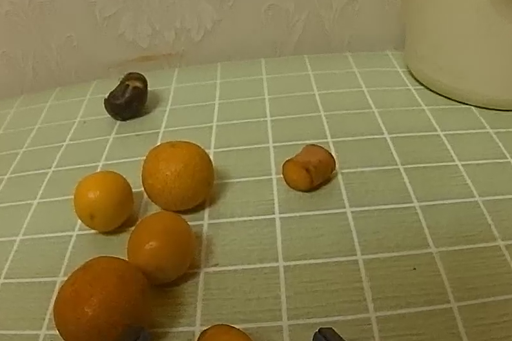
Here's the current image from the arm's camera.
Scanning upward from the bottom edge of the image, which of the smaller orange near (103, 199) or the large orange near (103, 298) do you hit last? Answer in JSON.

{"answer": "the smaller orange"}

Looking from the bottom of the picture upward, is the large orange near (103, 298) seen later than the smaller orange near (103, 199)? Answer in JSON.

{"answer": "no"}

